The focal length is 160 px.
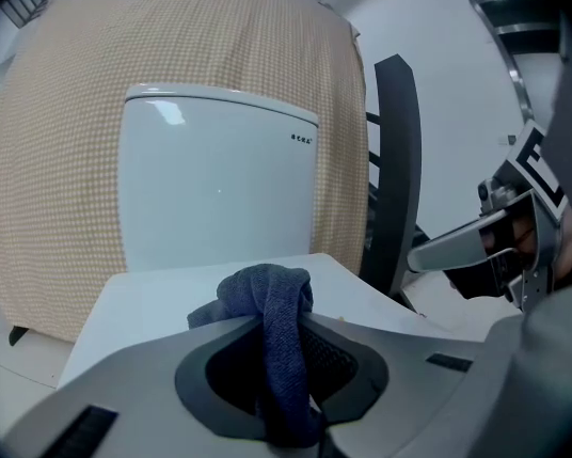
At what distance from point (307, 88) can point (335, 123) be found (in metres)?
0.181

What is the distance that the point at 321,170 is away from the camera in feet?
1.944

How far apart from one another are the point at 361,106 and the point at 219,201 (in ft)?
2.735

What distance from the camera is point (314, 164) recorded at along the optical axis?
0.309 m

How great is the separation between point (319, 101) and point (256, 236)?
61.4 centimetres

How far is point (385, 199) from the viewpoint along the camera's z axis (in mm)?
650

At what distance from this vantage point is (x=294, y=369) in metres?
0.077

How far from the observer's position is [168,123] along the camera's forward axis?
18.8 cm

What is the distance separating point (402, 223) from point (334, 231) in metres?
0.300

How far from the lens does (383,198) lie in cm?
65.7

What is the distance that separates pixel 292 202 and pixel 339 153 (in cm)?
47.5

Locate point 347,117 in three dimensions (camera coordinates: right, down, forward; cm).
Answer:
(27.6, -49.3, 61.1)

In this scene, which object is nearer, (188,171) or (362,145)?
(188,171)

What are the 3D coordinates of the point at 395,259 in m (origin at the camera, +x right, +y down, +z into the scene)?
(0.501, 0.142, 0.654)

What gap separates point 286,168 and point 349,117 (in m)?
0.586

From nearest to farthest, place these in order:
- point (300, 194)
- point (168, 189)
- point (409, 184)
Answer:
point (168, 189) → point (300, 194) → point (409, 184)

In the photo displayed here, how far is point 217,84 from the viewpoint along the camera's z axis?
0.376m

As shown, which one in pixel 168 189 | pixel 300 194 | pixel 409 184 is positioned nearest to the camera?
pixel 168 189

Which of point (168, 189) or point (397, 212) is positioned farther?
point (397, 212)

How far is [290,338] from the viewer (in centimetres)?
8.4

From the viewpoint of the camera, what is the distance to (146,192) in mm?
192

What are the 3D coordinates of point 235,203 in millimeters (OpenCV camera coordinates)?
(-81, -41, 250)

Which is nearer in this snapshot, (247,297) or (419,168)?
(247,297)
